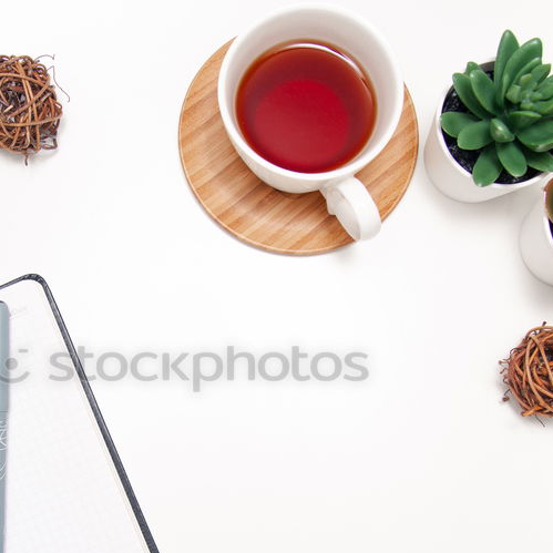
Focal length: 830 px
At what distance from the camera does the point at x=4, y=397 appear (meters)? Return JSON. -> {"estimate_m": 0.416}
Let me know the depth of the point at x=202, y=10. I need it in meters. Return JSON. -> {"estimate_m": 0.446}
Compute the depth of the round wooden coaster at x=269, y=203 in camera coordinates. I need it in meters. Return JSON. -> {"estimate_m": 0.422}
